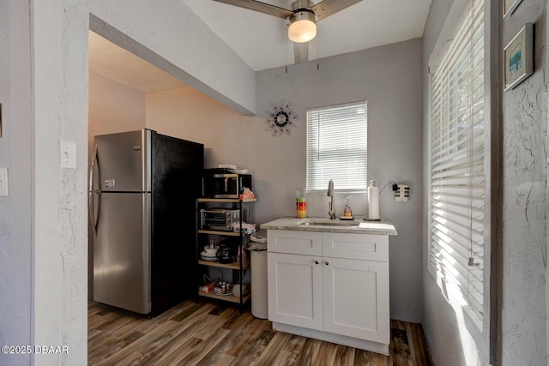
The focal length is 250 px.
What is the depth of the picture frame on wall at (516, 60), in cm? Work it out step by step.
Edges: (532, 22), (504, 91)
Real size ≈ 17.6 cm
Size in pixels = √((532 − 504)² + (91 − 22)²) = 74 px
Distance from the camera = focal length × real size / size in pixels = 250 × 17.6 / 74 = 59.5 cm
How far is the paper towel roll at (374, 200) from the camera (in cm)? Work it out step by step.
Edges: (372, 180), (374, 220)
Real size ≈ 35.6 cm
Size in pixels = √((374 − 372)² + (220 − 180)²) = 40 px
Distance from the camera = focal length × real size / size in pixels = 250 × 35.6 / 40 = 222.5 cm
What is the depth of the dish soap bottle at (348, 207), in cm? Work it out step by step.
Edges: (348, 195), (348, 219)
Real size ≈ 21.5 cm
Size in pixels = 219 − 195 = 24 px
Distance from the camera = focal length × real size / size in pixels = 250 × 21.5 / 24 = 224.0 cm
